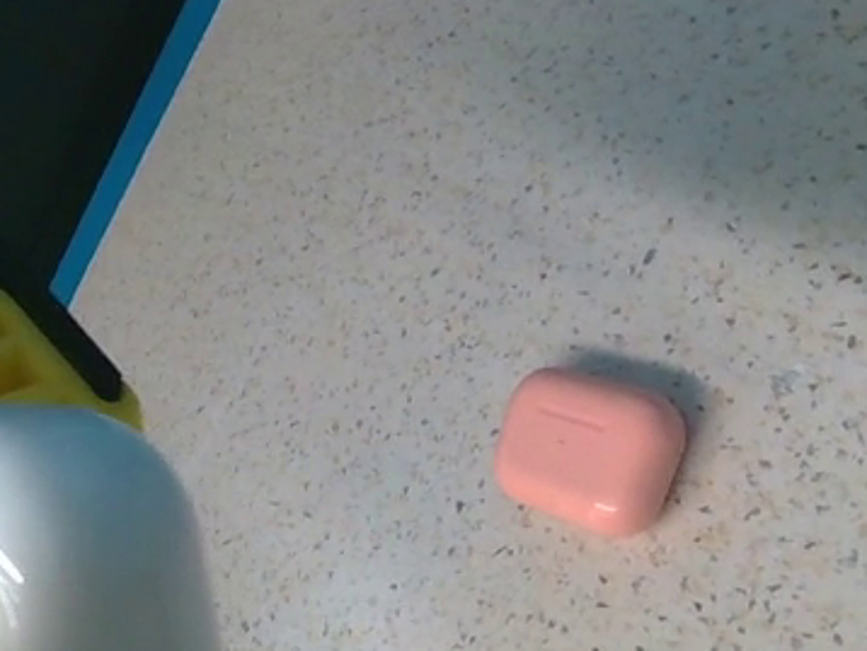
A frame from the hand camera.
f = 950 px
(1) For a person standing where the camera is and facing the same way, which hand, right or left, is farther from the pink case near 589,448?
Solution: left
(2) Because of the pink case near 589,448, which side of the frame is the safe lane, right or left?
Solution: left
